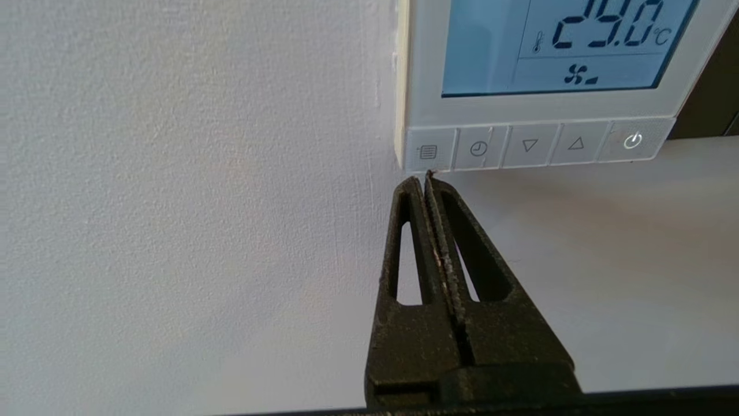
The depth of the wall control panel at (543, 109) is 110 millimeters.
The spot at pixel (21, 281) lies at roughly 148 millimeters from the camera.
The spot at pixel (335, 245) lies at roughly 158 millimeters from the camera.
The spot at pixel (275, 104) appears at a camera distance of 118 millimeters.
From where the picture was taken, the spot at pixel (36, 288) is about 151 millimeters away.
